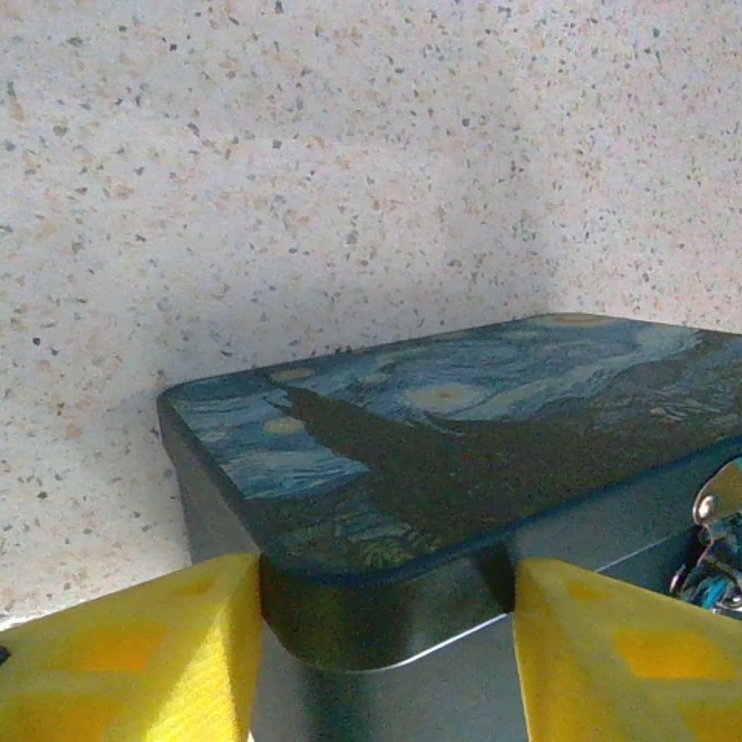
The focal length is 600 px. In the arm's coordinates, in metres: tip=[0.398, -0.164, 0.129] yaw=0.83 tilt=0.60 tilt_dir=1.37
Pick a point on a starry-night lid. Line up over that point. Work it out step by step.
Starry-night lid: at (376, 456)
Spot straight below the gripper: (386, 591)
Offset right in the picture ≈ 0.013 m
Offset up in the picture ≈ 0.012 m
Picture right, in the arm's axes = (cos(yaw), sin(yaw)) = (cos(0.83), sin(0.83)) = (0.675, 0.738)
Picture up, in the arm's axes = (-sin(yaw), cos(yaw)) = (-0.738, 0.675)
Move = offset right × picture right + offset up × picture up = 0.013 × (0.675, 0.738) + 0.012 × (-0.738, 0.675) = (0.000, 0.018) m
Goal = tip + move = (0.398, -0.164) + (0.000, 0.018) = (0.398, -0.146) m
Distance to move = √(0.000² + 0.018²) = 0.018 m
Lined up before moving (within 0.02 m)? 0.018 < 0.02, so yes
